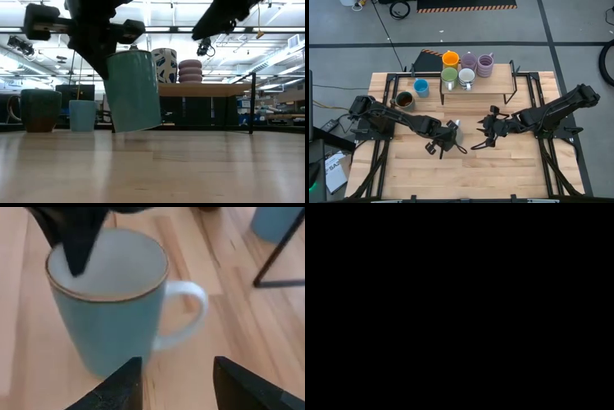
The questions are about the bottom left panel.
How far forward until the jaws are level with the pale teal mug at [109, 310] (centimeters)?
About 8.4 centimeters
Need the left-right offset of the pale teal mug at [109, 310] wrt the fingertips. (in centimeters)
Left 4.3 centimeters
